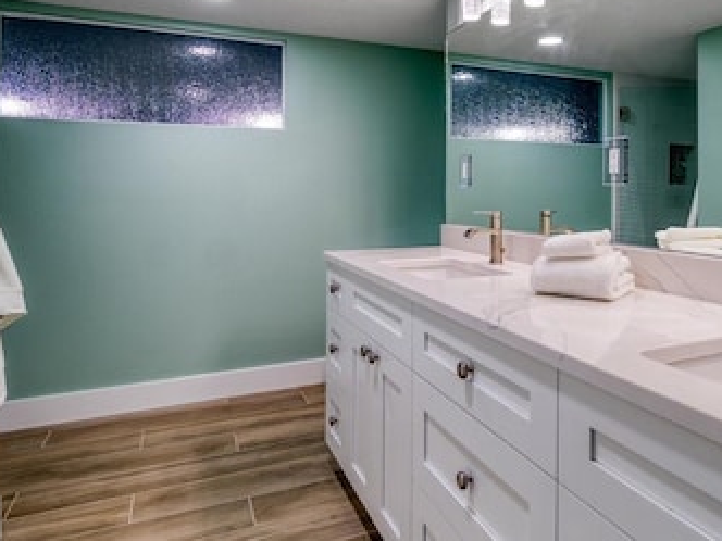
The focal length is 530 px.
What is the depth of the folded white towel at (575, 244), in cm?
139.0
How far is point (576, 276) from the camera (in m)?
1.348
